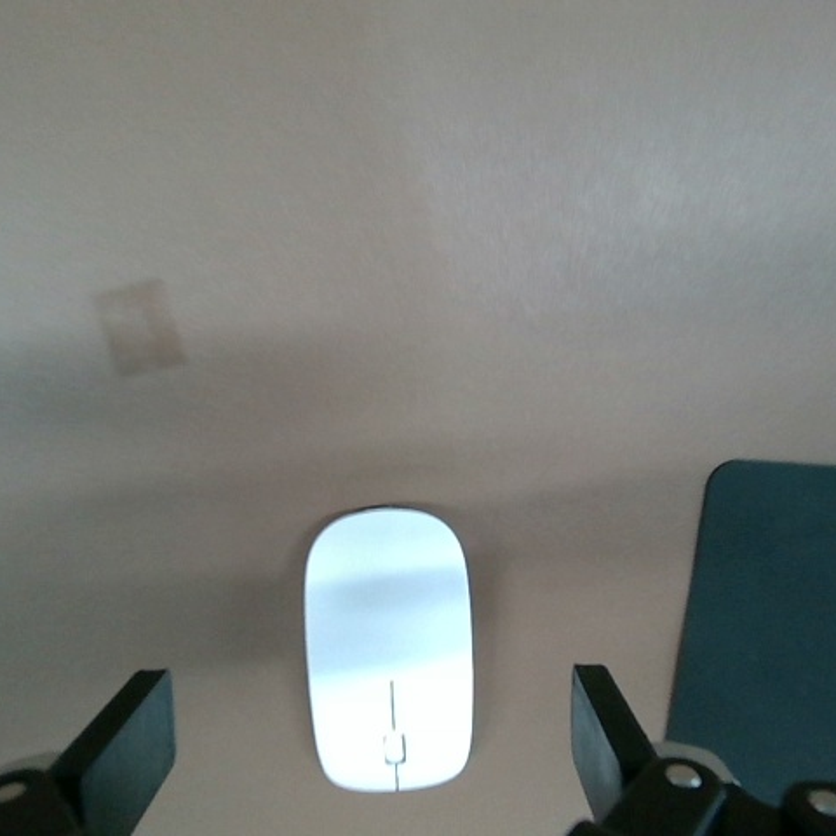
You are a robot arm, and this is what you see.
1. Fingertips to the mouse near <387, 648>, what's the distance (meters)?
0.08 m
